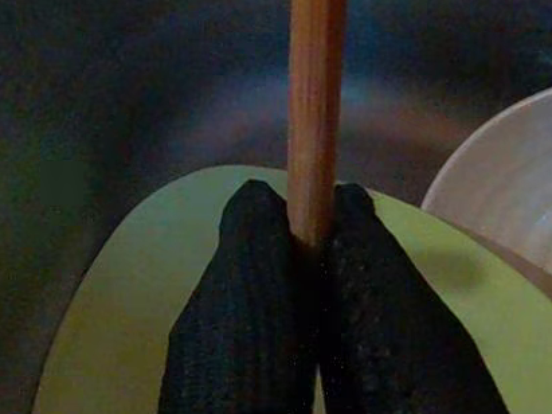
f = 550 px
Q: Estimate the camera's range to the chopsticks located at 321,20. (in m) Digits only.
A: 0.079
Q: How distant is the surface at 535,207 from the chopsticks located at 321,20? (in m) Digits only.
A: 0.224
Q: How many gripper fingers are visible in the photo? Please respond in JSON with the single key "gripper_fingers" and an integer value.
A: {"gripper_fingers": 2}
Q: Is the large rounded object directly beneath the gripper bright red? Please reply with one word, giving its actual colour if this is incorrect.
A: Green
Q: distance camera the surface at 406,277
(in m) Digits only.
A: 0.071
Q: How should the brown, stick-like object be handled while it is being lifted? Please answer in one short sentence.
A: Grip it firmly but without excessive force, so that it neither slips nor breaks.
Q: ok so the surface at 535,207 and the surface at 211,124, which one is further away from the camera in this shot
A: surface at 211,124
